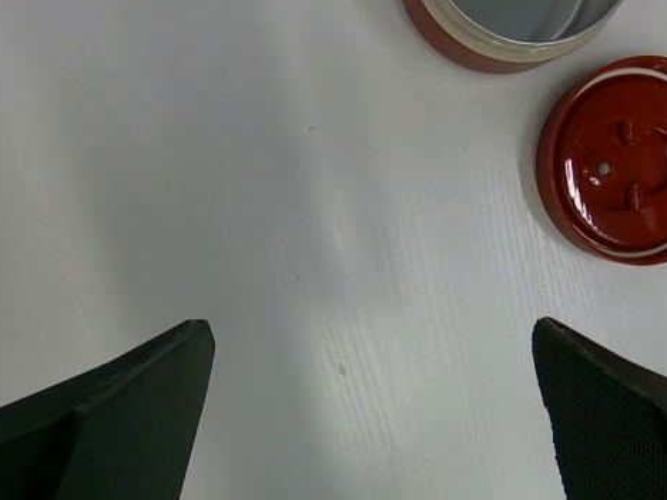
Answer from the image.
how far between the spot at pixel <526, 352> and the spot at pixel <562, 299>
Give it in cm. That's roughly 4cm.
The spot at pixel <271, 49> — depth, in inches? The depth is 12in.
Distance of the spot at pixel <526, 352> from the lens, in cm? Maybe 32cm.
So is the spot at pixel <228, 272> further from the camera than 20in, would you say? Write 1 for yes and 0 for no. 0
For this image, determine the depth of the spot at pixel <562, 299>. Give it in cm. About 32cm.
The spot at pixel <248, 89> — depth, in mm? Roughly 299mm from the viewpoint.
